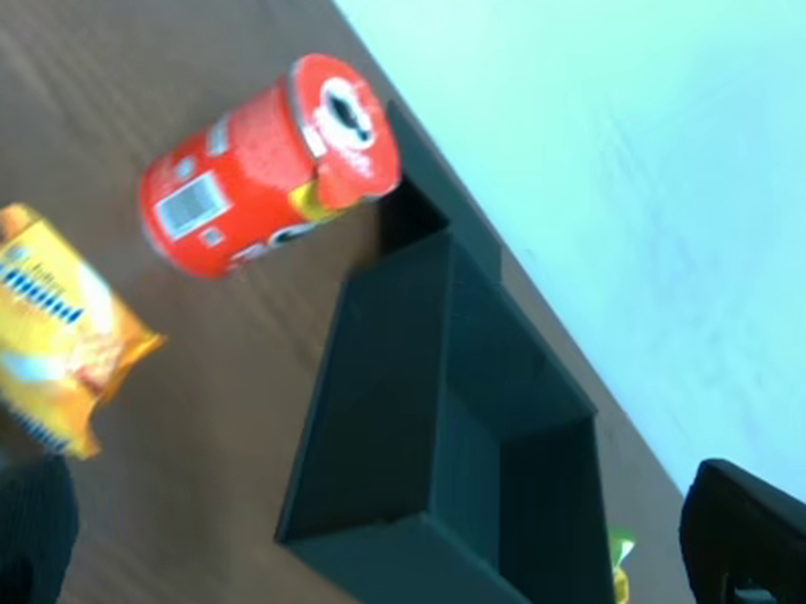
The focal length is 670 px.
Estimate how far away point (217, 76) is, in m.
0.390
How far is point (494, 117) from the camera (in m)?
0.652
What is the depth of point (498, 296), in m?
0.409
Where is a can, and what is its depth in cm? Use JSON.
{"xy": [294, 158], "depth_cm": 26.2}
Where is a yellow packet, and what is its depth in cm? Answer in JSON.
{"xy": [13, 305], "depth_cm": 20.9}
